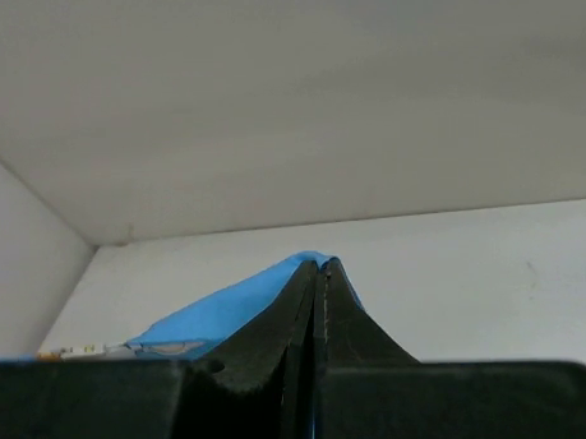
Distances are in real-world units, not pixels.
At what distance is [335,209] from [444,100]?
28.3cm

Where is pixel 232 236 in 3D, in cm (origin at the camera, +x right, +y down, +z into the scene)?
(-10.6, 3.1, 92.8)

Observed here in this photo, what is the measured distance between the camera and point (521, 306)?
24.93 inches

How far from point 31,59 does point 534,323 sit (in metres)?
0.778

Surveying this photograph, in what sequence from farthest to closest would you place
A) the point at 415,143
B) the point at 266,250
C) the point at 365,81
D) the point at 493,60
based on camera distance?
the point at 266,250
the point at 415,143
the point at 365,81
the point at 493,60

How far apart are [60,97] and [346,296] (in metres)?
0.798

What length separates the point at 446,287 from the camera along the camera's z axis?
0.694 m

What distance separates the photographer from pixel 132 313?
0.891m

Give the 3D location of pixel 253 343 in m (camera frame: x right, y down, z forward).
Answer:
(-0.006, 0.021, 0.085)

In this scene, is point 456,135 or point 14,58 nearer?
point 456,135

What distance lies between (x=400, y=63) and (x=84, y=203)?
0.664 meters

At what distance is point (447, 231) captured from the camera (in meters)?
0.757

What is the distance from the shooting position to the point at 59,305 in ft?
3.327

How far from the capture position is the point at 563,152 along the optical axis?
2.177 feet

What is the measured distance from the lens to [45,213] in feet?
3.276

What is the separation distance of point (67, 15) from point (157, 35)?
0.398ft

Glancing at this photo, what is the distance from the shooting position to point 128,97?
761 mm

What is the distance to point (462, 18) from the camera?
55.8 centimetres

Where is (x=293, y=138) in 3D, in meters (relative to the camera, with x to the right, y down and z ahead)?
(0.001, -0.121, 0.753)

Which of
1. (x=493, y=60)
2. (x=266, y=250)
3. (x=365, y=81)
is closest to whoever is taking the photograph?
(x=493, y=60)

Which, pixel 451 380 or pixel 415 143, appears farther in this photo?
pixel 415 143

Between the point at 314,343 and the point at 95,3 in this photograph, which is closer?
the point at 314,343

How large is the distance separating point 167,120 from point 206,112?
0.224 feet
